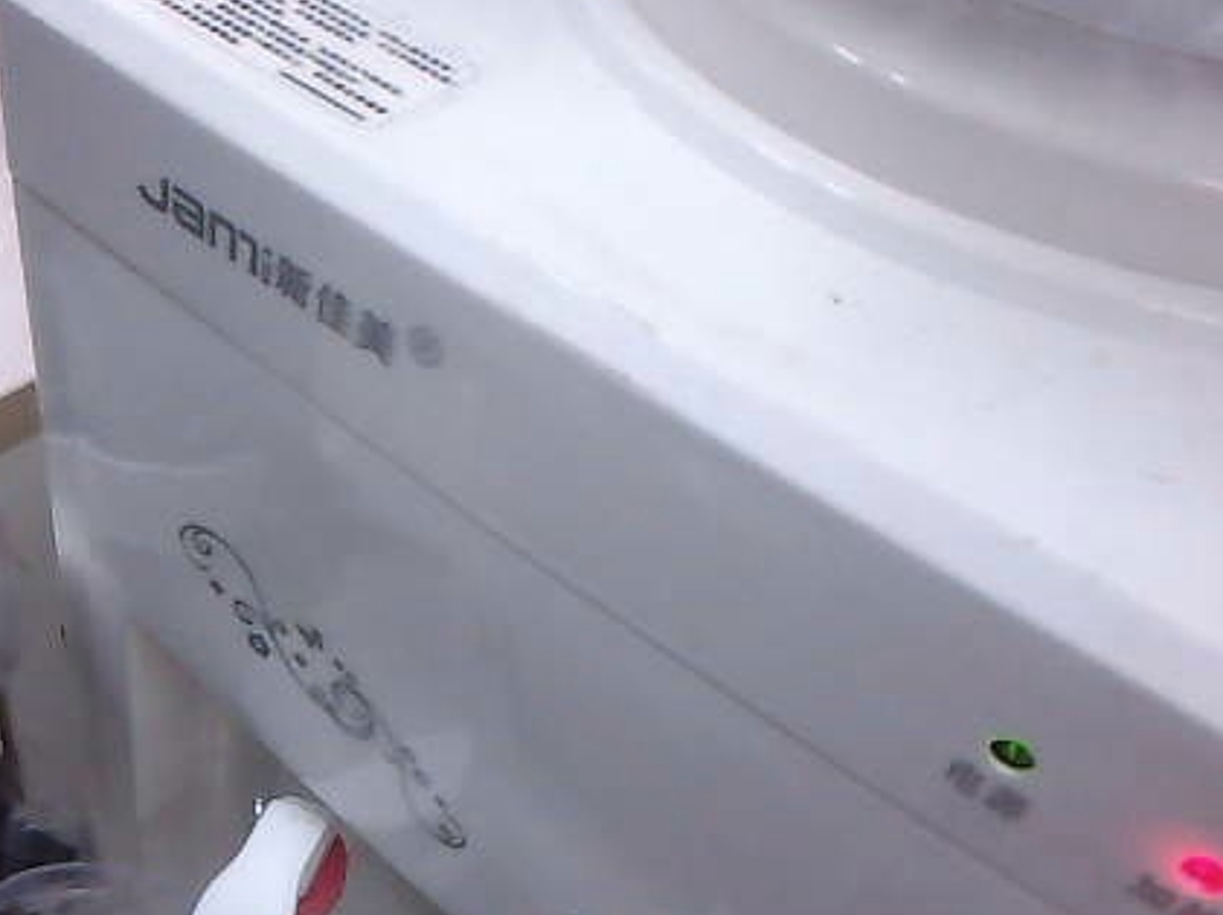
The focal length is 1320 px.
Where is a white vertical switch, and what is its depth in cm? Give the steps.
Pixel: (257, 890)
Endpoints: (221, 875), (294, 911)
Span in pixels = √((294 - 221)² + (911 - 875)²) = 81 px
True span ≈ 1.8 cm
Distance = focal length × true span / span in pixels = 1320 × 1.8 / 81 = 29.3 cm
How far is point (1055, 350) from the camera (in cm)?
18.2
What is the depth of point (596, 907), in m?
0.234
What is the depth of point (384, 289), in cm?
19.9
